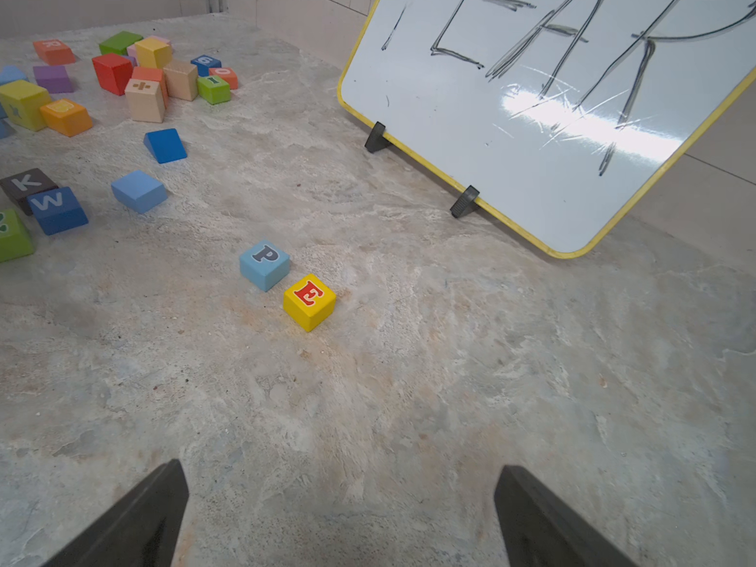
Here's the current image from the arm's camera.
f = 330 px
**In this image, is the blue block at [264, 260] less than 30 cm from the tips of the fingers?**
Yep

